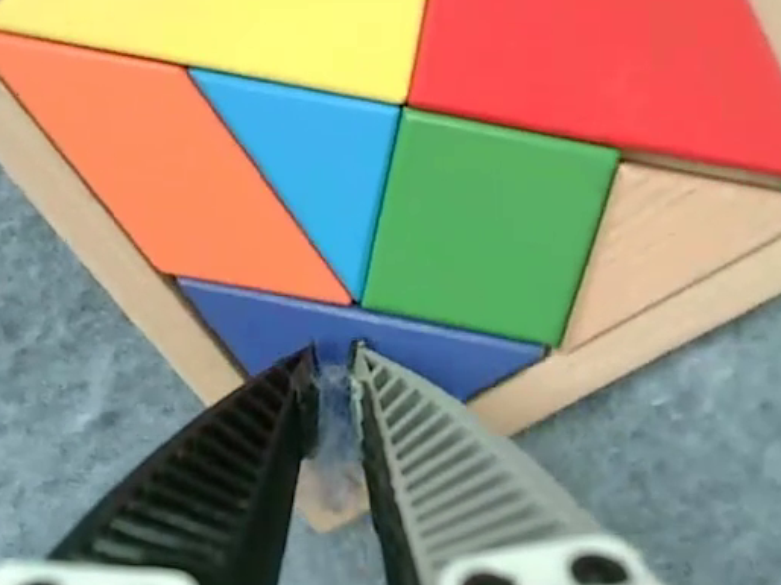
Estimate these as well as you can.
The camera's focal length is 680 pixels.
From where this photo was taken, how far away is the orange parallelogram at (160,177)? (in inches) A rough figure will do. Around 5 in.
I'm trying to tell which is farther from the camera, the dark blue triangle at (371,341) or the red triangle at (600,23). The dark blue triangle.
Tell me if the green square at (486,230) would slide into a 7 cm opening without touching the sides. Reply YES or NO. YES.
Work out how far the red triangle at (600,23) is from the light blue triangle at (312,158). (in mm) Around 48 mm.
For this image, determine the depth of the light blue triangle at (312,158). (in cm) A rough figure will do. Around 11 cm.
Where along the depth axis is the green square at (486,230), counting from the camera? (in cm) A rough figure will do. Around 11 cm.
